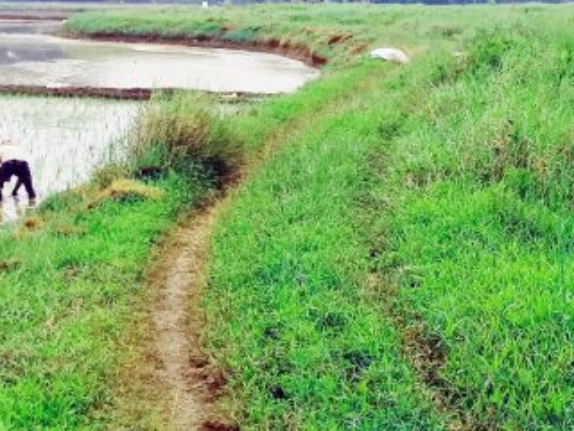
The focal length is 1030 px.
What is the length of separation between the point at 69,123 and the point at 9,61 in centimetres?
1520

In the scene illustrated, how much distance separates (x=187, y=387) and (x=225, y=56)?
3143 centimetres

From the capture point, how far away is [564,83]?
1306 centimetres

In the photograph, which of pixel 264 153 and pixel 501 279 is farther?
pixel 264 153

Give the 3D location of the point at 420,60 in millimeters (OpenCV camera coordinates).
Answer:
(2668, -3085, 20322)

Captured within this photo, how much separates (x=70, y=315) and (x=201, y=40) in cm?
3825

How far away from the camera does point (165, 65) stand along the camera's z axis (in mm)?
33057

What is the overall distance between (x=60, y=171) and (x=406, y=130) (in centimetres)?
487

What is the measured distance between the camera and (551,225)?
807 cm

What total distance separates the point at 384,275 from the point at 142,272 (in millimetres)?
2187

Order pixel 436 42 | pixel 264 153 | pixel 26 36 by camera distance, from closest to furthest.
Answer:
pixel 264 153, pixel 436 42, pixel 26 36

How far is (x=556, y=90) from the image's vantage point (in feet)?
41.8

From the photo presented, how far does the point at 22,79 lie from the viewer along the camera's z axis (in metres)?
26.9

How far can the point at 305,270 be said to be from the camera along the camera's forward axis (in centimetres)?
813

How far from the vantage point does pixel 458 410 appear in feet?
18.9

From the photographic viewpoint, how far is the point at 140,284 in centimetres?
854

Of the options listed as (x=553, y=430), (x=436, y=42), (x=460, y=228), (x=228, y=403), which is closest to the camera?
(x=553, y=430)

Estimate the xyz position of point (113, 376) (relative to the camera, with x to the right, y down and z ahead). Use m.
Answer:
(-1.08, 1.01, 6.61)

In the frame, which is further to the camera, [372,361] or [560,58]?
[560,58]

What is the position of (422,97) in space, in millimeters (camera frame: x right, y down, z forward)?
(1952, -1686, 14671)

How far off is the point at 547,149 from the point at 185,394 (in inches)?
180

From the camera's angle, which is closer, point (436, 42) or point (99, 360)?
point (99, 360)

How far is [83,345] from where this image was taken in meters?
6.86
